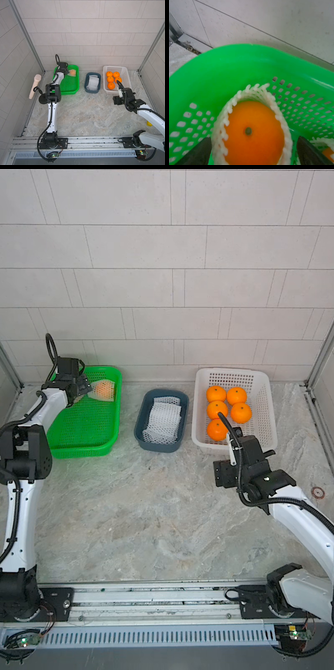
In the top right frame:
**Question:** What would it take, sideways and vertically, for the arm to point at the green basket @ column 224, row 72? [millimetres] Positive means left and down.
**Answer:** (+27, -58)

**Question:** For alignment with the orange @ column 251, row 134, what lateral step should the arm take? [millimetres] Count left as positive.
**Answer:** +3

**Question:** How much approach distance remains between the fingertips and the green basket @ column 224, row 72? [millimetres]
**Answer:** 19

**Question:** Does pointing the jaws straight at the orange @ column 251, row 134 require an upward or a downward shift in the gripper camera image?
**Answer:** up

